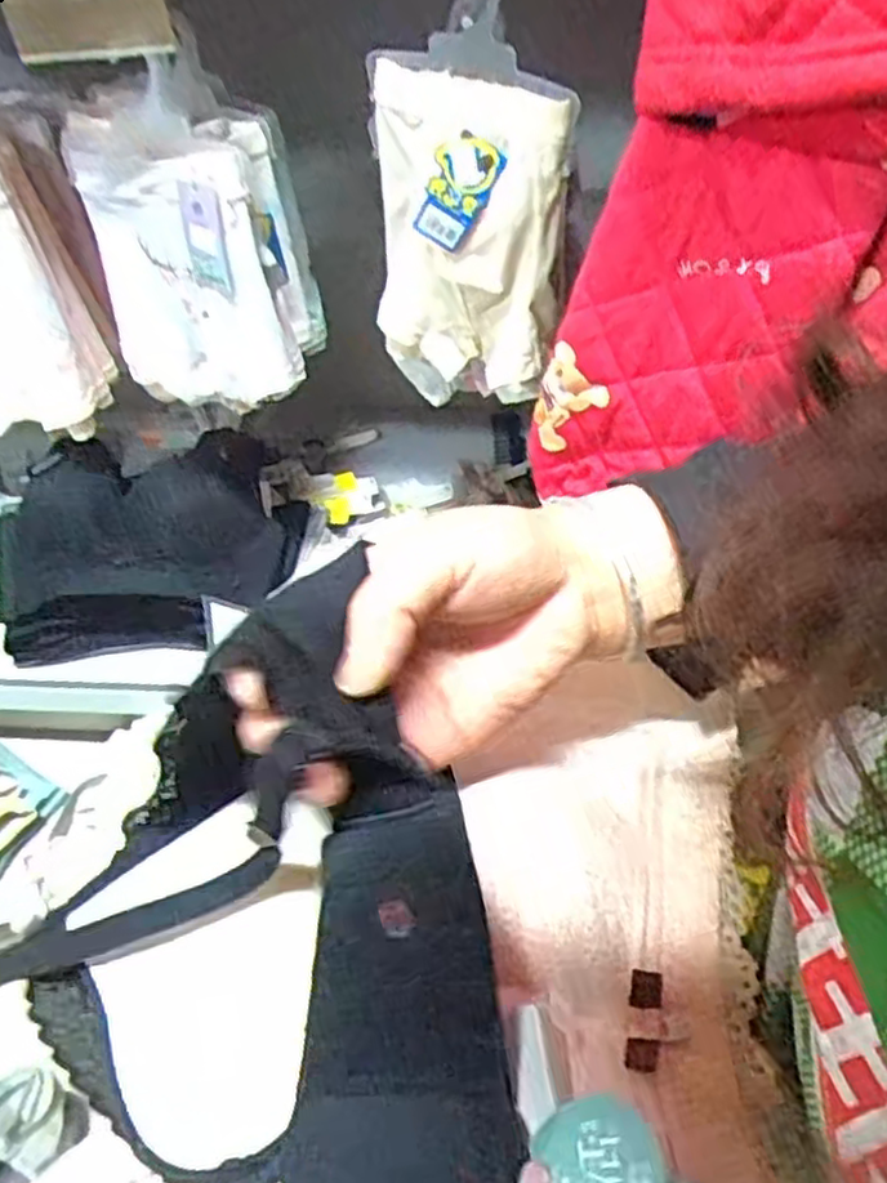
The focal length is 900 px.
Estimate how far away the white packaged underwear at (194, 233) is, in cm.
68.7
